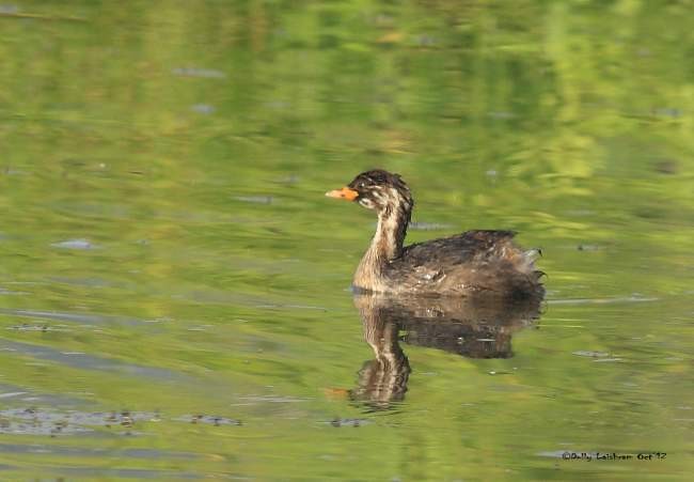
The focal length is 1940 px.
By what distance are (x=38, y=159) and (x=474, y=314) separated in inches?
215

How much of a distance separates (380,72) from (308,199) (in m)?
6.43

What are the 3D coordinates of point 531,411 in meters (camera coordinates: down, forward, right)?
(0.93, 10.60, 1.01)

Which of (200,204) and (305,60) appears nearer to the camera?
(200,204)

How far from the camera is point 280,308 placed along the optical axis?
43.2 feet

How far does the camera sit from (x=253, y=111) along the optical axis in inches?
807

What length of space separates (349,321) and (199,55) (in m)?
10.6

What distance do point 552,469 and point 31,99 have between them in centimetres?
1188

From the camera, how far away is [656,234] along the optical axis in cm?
1595

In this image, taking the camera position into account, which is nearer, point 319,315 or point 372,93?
point 319,315

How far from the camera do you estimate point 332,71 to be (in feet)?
75.4

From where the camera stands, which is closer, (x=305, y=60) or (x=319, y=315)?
(x=319, y=315)

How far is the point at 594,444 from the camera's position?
9953 millimetres

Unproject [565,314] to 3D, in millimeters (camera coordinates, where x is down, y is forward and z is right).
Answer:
(514, 13539, 1523)

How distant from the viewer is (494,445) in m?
9.89

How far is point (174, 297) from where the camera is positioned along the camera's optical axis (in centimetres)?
1326

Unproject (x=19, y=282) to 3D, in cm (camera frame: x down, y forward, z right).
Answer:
(29, 1334, -225)

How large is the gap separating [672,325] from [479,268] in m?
1.95

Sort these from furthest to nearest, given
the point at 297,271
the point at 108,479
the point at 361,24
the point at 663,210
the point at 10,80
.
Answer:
the point at 361,24 > the point at 10,80 > the point at 663,210 > the point at 297,271 > the point at 108,479

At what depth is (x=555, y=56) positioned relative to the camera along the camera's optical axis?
24141 millimetres

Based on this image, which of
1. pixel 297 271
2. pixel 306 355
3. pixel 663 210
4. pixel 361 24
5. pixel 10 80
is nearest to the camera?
pixel 306 355

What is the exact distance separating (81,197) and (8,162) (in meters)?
1.40

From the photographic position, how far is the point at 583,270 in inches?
580
